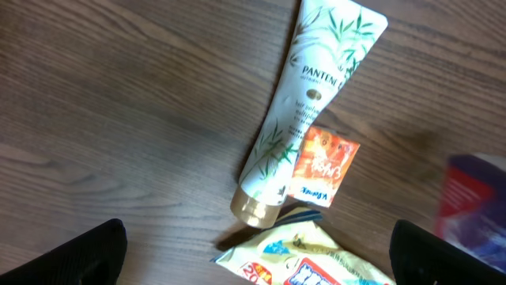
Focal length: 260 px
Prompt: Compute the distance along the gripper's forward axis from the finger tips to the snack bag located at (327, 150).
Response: The snack bag located at (327, 150) is 144 millimeters ahead.

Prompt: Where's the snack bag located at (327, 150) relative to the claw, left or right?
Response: Right!

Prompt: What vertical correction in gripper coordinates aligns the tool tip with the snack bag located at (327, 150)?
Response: The up/down offset of the snack bag located at (327, 150) from the tool axis, in the gripper frame, is 41 millimeters down.

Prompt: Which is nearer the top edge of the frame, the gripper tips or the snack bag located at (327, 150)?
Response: The snack bag located at (327, 150) is closer to the top edge than the gripper tips.

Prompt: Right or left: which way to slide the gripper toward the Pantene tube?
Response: The Pantene tube? right.

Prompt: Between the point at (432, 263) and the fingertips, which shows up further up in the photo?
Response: The fingertips are further up in the photo.

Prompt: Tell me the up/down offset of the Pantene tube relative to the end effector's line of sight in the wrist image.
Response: A correction of 65 millimeters up.

